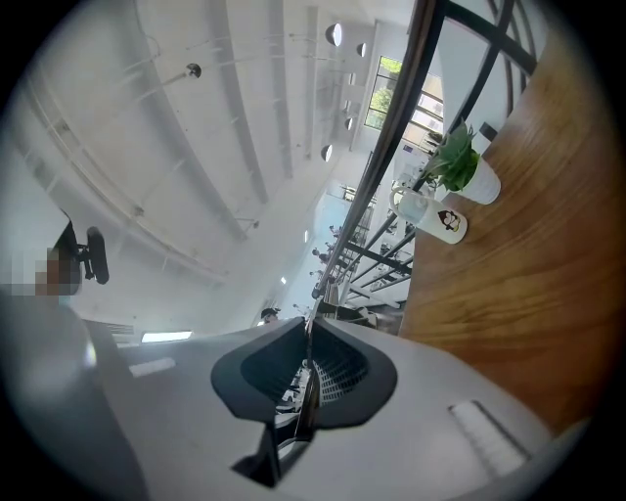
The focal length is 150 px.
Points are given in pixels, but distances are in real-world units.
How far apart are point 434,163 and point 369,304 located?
7.965 ft

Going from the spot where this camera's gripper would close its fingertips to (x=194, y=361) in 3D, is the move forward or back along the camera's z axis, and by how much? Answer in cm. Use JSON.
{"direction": "back", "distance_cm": 6.7}

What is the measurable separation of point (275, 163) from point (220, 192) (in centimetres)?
202.0

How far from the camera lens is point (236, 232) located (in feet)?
12.50

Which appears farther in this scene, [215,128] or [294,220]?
[294,220]

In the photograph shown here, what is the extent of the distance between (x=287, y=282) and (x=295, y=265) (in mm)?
570

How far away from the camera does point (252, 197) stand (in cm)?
392.0

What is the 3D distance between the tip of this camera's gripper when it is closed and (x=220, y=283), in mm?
4375

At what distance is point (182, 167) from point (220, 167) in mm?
849

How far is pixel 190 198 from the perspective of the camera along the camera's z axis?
86.16 inches

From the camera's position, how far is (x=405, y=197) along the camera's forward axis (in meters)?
0.31

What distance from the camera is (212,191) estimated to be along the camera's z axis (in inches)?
100.14

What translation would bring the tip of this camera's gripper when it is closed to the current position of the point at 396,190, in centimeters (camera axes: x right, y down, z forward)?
(21.7, -18.8, 21.5)

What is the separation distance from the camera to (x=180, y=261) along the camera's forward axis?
7.081 feet

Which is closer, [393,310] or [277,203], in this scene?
[393,310]

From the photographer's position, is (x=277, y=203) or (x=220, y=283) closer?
(x=220, y=283)

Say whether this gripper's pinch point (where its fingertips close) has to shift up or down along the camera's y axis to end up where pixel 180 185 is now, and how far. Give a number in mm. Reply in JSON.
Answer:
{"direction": "up", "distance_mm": 1062}

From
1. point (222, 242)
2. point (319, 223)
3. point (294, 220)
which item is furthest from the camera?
point (319, 223)

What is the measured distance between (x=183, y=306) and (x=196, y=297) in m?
0.39

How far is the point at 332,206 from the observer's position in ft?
16.99

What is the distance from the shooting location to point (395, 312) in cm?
156.7

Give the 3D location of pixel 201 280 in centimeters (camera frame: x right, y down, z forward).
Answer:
(-259.5, 82.9, 298.4)

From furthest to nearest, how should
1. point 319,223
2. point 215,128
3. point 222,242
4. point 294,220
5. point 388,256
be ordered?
point 319,223 → point 294,220 → point 222,242 → point 215,128 → point 388,256

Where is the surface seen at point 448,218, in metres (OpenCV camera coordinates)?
(0.322, -0.062, 0.271)

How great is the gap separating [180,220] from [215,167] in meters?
1.22

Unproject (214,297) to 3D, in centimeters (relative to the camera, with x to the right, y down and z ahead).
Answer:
(-260.9, 143.0, 348.4)

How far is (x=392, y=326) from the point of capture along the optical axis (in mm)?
1486
